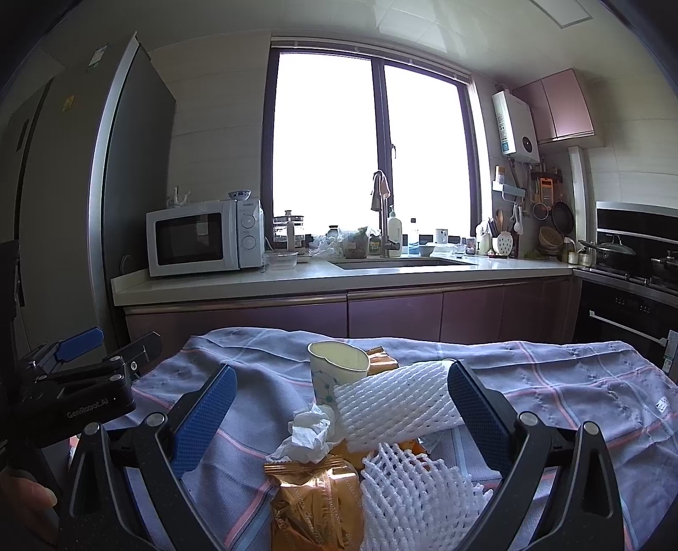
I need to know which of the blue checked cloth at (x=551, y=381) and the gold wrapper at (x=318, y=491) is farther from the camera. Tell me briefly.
Farther: the blue checked cloth

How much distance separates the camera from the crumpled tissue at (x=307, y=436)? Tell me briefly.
About 17.6 cm.

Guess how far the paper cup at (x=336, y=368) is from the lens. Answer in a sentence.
The depth is 26.0 cm.

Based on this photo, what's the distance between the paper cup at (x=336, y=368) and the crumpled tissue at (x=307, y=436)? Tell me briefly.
Around 9.2 cm.

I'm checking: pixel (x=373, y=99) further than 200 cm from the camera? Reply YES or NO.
NO

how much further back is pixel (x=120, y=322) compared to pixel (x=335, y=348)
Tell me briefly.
Roughly 30.8 cm farther from the camera.

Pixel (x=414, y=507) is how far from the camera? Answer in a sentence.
Its depth is about 12.4 cm.

